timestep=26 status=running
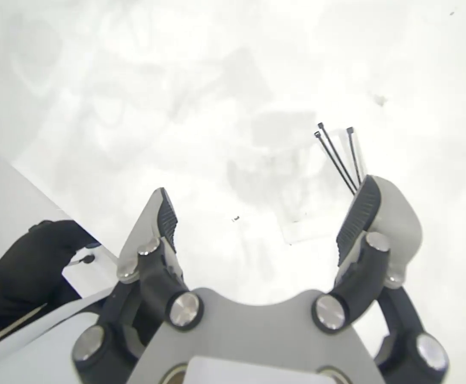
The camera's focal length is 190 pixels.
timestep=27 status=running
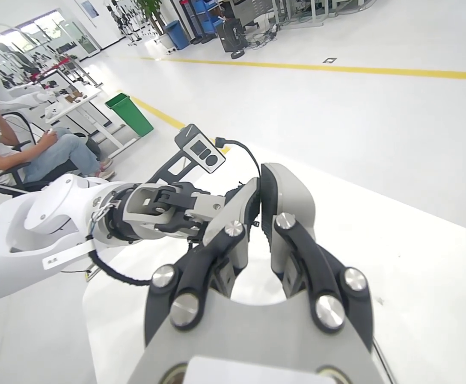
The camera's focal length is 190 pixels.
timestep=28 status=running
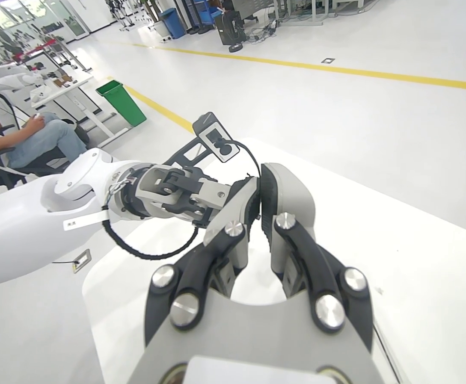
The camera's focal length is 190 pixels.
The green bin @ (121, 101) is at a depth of 236.9cm.
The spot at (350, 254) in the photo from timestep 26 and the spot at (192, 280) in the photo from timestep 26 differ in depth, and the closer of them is the spot at (350, 254) in the photo from timestep 26.
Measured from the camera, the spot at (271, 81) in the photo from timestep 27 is 223.6cm away.
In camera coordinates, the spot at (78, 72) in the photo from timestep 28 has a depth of 234.6cm.
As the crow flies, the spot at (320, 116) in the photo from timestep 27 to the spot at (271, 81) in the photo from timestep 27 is 104.9cm.
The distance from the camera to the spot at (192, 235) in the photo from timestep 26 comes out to 29.1cm.
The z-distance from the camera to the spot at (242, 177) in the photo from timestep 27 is 55.1cm.
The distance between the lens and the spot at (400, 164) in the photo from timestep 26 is 16.7cm.
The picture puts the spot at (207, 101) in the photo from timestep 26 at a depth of 22.3cm.
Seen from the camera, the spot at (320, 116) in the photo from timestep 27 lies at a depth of 153.8cm.
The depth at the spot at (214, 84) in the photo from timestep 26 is 21.4cm.
